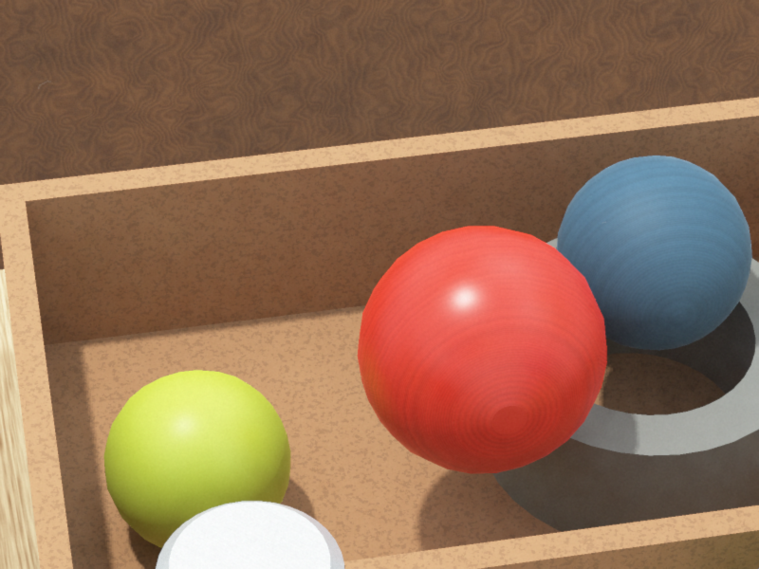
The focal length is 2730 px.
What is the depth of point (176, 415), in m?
0.894
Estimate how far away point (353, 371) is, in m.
0.994
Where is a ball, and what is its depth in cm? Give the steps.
Pixel: (658, 250)
Opposite edges: (613, 165), (707, 333)
Size in pixels = sqrt((707 - 613)^2 + (333 - 165)^2) = 193 px
Real size ≈ 6.5 cm
Distance from the camera = focal length * real size / size in pixels = 2730 * 6.5 / 193 = 91.9 cm
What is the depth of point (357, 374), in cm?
99.3
